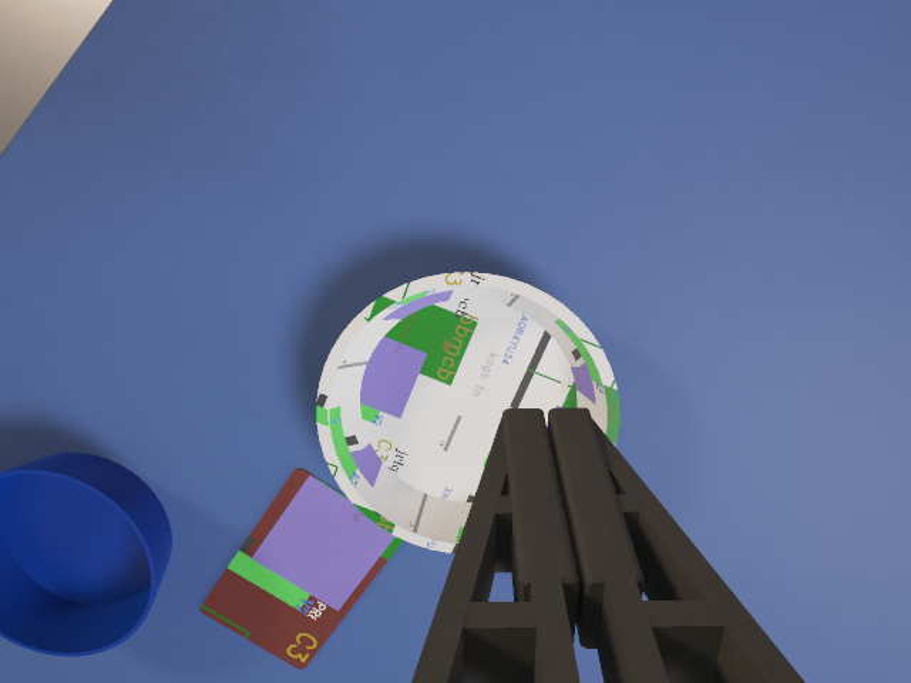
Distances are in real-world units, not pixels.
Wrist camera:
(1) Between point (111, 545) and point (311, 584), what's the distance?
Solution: 9 centimetres.
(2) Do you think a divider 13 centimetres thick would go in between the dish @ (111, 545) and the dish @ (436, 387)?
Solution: No.
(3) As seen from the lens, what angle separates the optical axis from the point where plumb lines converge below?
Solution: 16°.
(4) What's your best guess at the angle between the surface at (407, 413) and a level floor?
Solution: 0°.
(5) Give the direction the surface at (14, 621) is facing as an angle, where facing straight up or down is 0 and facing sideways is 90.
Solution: 79°.
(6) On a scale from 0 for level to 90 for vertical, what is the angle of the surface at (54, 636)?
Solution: 79°.
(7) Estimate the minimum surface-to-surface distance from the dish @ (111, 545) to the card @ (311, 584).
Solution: 2 centimetres.
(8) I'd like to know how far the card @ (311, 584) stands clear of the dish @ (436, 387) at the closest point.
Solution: 2 centimetres.
